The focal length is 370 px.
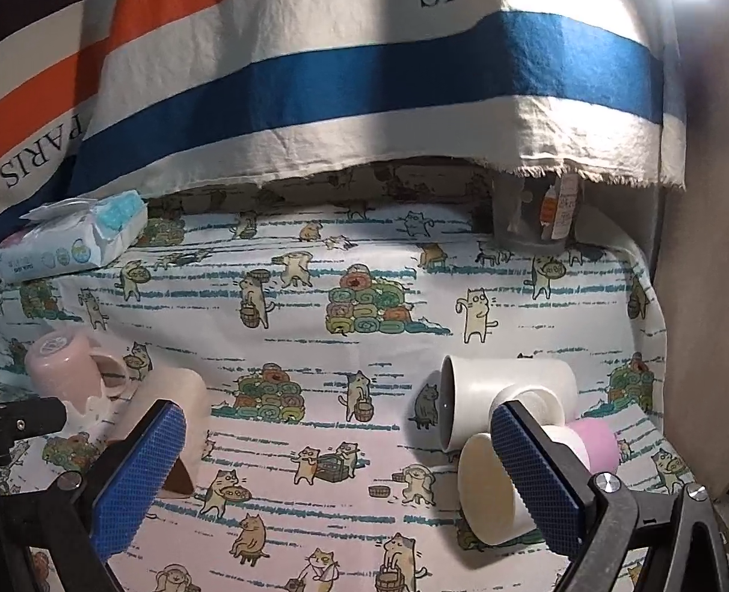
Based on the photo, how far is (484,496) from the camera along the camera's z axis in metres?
0.210

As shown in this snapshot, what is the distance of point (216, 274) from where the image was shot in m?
0.310

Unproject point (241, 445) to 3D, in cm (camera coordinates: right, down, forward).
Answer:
(-11.0, 13.6, 30.3)

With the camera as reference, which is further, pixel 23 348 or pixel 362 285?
pixel 23 348

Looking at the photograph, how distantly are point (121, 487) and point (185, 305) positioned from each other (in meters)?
0.284

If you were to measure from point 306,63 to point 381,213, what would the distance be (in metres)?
0.180

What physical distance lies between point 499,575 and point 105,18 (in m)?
0.645

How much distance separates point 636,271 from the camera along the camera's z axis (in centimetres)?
29.0

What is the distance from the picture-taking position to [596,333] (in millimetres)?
324

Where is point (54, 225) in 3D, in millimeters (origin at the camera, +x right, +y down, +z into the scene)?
(-344, -80, 299)

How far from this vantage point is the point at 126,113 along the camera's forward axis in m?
0.288

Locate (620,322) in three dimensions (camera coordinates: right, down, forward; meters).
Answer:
(0.271, 0.028, 0.321)

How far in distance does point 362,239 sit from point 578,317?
22.9 centimetres

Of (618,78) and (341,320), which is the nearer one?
(618,78)

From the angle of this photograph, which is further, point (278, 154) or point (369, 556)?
point (278, 154)

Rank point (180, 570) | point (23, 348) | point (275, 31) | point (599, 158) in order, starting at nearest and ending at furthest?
1. point (180, 570)
2. point (599, 158)
3. point (275, 31)
4. point (23, 348)

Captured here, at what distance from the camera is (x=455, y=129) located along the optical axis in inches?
11.47

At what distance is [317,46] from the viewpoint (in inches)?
10.09

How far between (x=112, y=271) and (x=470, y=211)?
1.274 feet

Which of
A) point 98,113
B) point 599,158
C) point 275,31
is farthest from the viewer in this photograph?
point 98,113

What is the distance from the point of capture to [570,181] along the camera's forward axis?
0.266 meters

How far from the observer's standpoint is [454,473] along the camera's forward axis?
27.6 cm

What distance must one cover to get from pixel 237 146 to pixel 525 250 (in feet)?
0.908
